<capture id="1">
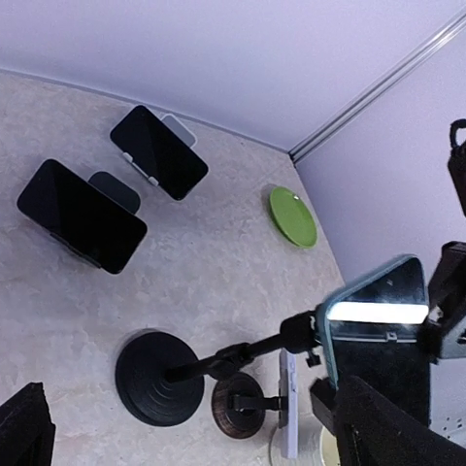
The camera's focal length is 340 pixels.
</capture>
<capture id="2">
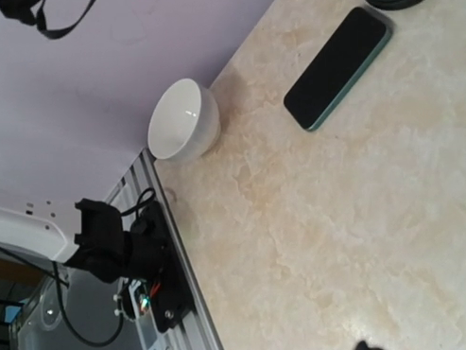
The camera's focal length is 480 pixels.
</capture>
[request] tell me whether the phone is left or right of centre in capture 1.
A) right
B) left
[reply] B
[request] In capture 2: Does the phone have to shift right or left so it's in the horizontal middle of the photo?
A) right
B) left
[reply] B
